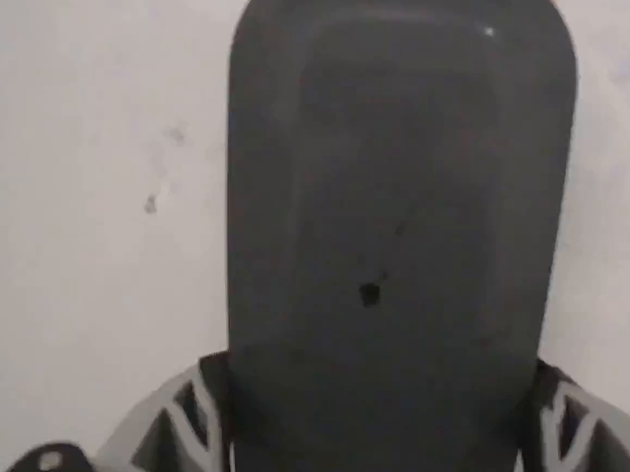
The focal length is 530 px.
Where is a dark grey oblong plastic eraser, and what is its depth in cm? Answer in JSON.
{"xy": [403, 82], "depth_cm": 8.7}
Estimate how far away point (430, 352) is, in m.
0.10
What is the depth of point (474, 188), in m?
0.09
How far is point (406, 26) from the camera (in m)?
0.09
